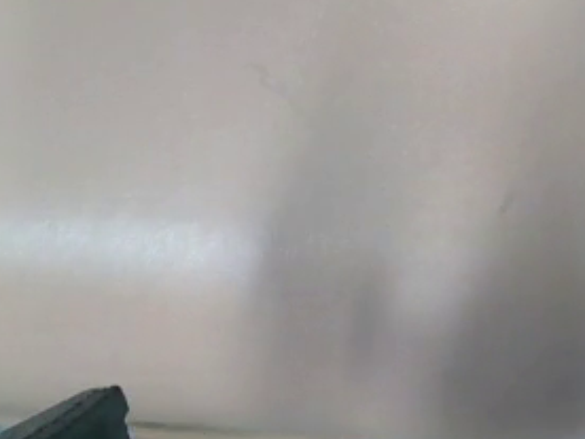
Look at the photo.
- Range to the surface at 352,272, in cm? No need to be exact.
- Its depth is about 19 centimetres.
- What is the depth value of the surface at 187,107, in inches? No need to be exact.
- 8 inches, roughly.
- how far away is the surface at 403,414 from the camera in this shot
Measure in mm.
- It's 193 millimetres away.
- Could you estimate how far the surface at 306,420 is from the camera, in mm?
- Around 203 millimetres.
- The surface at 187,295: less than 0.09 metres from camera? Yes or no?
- no
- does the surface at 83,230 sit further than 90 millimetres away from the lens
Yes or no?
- yes
